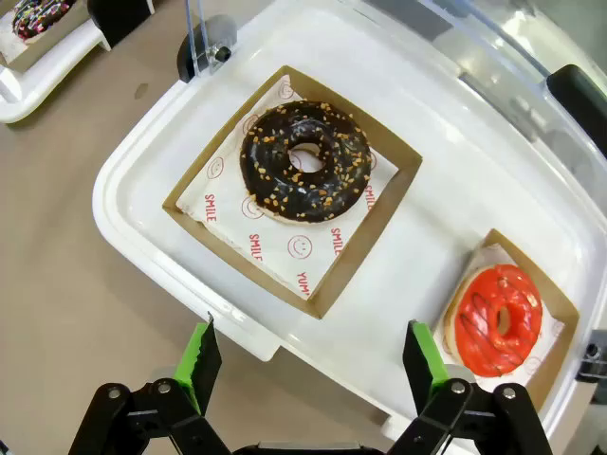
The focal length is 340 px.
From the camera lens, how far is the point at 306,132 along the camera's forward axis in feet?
0.770

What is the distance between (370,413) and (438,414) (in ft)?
0.636

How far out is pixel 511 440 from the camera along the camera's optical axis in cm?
6.7

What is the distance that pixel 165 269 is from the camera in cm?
21.7

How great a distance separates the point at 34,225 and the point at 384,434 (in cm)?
34.2

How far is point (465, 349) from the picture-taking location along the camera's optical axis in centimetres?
23.2

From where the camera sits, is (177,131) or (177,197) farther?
(177,131)

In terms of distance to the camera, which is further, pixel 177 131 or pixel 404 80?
pixel 404 80

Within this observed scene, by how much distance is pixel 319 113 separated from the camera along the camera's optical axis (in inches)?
9.17

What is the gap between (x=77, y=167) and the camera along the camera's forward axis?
24.3cm

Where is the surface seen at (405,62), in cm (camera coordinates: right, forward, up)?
(9.9, 29.6, 16.8)

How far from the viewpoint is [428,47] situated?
29.0cm

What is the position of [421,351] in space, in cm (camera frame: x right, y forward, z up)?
(4.1, 11.1, -4.1)

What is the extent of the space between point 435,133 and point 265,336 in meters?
0.225

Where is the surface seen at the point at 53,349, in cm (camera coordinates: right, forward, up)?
(-20.5, 21.7, -9.4)

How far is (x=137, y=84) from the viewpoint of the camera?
261 millimetres

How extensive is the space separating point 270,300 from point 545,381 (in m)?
0.264

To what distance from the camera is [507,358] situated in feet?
0.755

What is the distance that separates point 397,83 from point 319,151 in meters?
0.122

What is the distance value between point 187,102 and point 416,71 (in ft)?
0.702

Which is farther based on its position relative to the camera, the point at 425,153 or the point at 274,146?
the point at 425,153
